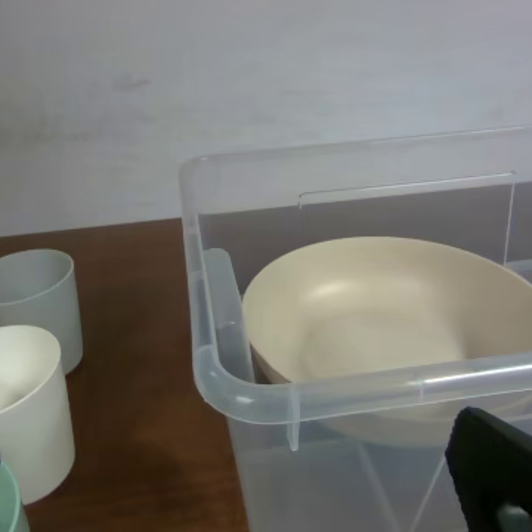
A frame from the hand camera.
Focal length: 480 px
Would it be wrong to say the gripper is to the right of the cup in the wrist camera image?
=> no
Suppose a sheet of paper hides the photo's right half. Would most of the container @ [525, 194] be hidden?
=> yes
